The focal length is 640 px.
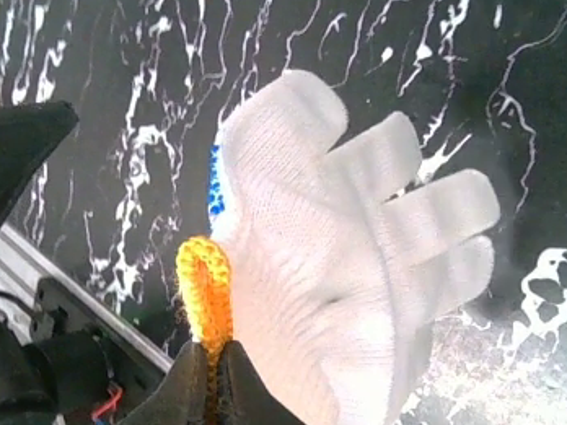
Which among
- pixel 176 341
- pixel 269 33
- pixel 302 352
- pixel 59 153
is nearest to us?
pixel 302 352

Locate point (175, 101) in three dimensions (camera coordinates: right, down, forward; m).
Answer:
(-0.078, -0.078, 0.460)

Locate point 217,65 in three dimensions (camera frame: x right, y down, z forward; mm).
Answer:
(-45, -97, 434)

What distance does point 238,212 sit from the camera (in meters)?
0.18

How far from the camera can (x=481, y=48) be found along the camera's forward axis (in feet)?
1.08

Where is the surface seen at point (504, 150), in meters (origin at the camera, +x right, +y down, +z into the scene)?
(0.107, -0.029, 0.325)

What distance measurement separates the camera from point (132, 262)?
50.1cm

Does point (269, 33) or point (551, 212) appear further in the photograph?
point (269, 33)

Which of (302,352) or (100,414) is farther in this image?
(100,414)

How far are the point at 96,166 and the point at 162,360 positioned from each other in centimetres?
16.8

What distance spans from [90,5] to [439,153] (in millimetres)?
317

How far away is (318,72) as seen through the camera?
38.6 cm

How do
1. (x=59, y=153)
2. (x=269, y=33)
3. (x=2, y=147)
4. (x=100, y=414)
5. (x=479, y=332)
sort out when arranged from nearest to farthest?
(x=2, y=147)
(x=479, y=332)
(x=269, y=33)
(x=100, y=414)
(x=59, y=153)

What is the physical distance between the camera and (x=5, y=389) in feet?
1.33

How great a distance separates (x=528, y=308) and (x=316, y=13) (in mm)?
202

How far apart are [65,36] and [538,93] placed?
383 mm

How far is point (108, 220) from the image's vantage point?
1.693 feet

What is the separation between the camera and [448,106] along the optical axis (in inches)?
13.41

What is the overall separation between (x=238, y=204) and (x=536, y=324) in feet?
0.66

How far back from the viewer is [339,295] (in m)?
0.20

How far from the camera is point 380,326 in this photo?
20.6 centimetres

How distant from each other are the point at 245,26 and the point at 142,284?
20.8 centimetres

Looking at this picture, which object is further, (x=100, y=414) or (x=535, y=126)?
(x=100, y=414)
